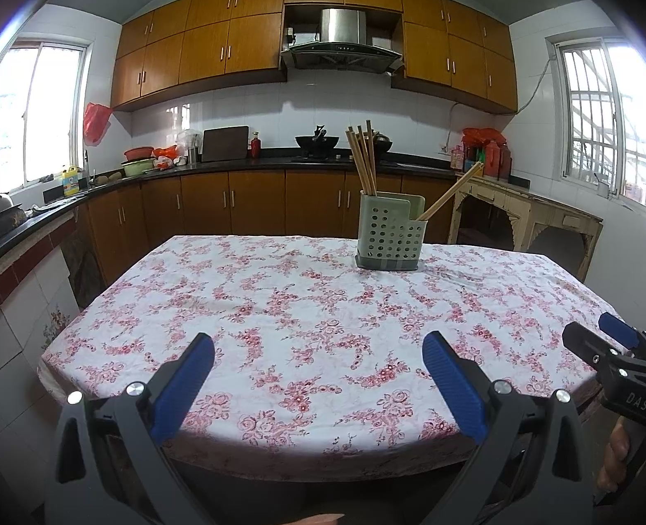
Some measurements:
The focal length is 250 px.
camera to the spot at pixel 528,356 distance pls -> 25.7cm
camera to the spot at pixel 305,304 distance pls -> 37.6cm
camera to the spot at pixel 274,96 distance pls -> 177.5cm
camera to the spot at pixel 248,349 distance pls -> 28.1cm
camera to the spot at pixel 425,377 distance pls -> 25.0cm
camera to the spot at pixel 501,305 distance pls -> 37.6cm
